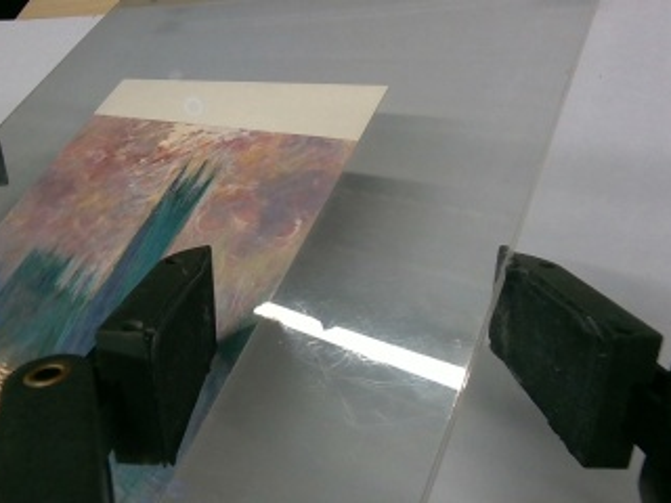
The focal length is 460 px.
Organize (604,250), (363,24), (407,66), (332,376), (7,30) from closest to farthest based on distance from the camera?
1. (332,376)
2. (604,250)
3. (407,66)
4. (363,24)
5. (7,30)

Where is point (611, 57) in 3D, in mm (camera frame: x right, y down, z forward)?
(83, -59, 141)

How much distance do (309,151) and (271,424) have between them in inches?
2.62

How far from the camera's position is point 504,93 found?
5.72 inches

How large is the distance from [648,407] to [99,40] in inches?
12.92

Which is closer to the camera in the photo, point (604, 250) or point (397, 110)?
point (604, 250)

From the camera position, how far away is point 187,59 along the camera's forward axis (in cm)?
22.8

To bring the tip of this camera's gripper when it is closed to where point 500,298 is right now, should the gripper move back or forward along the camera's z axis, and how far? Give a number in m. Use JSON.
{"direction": "back", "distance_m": 0.020}

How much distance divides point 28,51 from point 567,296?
0.390m

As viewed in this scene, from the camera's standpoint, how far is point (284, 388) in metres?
0.092

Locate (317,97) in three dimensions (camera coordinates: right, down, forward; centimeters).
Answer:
(-0.6, -4.7, 13.8)

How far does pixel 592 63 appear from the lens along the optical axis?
0.142 meters

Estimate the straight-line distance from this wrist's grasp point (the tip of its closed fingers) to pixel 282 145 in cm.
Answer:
4.2

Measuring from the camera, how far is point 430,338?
0.093m

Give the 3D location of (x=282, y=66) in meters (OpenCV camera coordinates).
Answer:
(-0.024, -0.081, 0.199)

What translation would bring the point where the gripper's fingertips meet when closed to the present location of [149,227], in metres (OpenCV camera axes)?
(-0.060, -0.014, 0.023)

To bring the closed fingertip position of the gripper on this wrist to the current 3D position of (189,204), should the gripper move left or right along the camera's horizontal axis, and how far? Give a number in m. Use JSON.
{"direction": "left", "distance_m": 0.048}

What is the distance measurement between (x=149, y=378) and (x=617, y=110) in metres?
0.141

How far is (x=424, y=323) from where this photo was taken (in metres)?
0.095

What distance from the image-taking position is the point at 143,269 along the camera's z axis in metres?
0.111

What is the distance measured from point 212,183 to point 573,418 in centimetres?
11.0

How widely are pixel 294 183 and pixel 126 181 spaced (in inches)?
2.95

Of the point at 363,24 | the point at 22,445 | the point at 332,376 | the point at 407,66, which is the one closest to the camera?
the point at 22,445

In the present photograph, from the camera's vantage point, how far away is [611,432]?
6.9 cm

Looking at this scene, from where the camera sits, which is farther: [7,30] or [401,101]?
[7,30]

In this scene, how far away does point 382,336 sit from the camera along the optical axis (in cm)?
9.4

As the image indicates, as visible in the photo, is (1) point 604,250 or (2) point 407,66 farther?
(2) point 407,66
